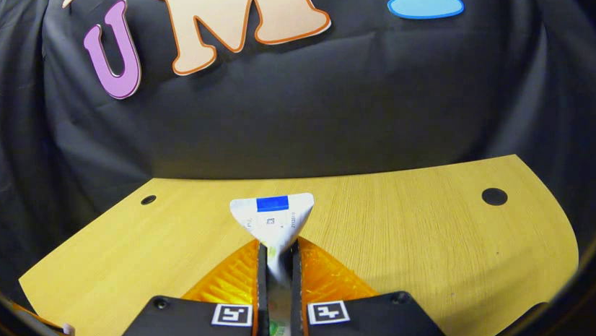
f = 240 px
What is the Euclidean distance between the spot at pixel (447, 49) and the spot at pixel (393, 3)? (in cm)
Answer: Around 14.3 centimetres.
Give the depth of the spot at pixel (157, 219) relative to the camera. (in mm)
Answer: 454 millimetres or so.
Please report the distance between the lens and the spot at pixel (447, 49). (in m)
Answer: 0.320 metres from the camera.
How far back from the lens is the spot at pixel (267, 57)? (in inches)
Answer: That's 15.9 inches.
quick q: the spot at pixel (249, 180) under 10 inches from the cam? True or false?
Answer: False
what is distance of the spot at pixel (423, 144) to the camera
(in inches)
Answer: 16.9 inches, roughly.
